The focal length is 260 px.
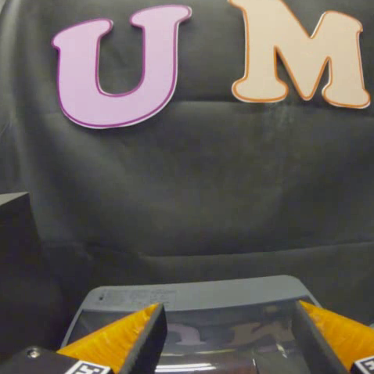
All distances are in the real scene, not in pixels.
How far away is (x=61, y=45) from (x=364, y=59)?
64.2 centimetres

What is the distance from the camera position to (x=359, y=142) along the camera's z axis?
1.418 feet

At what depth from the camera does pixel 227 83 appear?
0.418 meters

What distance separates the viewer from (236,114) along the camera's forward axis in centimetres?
43.2

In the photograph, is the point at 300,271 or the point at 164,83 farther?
the point at 300,271

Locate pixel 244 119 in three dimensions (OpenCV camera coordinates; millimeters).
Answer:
(98, -139, 433)

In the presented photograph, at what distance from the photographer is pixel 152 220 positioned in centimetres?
49.0

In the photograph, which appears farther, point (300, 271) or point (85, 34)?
point (300, 271)

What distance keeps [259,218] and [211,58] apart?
0.362m

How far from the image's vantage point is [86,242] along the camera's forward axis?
512mm

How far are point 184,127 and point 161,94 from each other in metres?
0.081

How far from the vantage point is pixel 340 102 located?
407 millimetres

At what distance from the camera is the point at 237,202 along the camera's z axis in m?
0.474

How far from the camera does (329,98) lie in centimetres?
40.6

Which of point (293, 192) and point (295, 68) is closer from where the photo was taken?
point (295, 68)

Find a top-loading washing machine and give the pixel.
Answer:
(194, 296)

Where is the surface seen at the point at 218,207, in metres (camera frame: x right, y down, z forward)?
(0.059, 0.043, 0.479)

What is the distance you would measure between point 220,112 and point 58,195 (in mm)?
368
